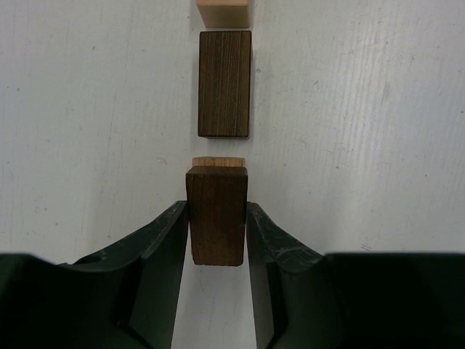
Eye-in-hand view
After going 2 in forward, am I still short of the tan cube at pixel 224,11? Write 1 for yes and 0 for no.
1
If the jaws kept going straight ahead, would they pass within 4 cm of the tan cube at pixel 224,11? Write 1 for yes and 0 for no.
0
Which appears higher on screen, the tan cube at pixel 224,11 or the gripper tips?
The tan cube at pixel 224,11 is higher in the frame.
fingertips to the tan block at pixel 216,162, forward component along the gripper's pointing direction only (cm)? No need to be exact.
Estimated 3 cm.
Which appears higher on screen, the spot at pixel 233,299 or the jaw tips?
In the image, the jaw tips appear higher than the spot at pixel 233,299.
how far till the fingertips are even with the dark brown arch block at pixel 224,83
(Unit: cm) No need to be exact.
Approximately 6 cm.
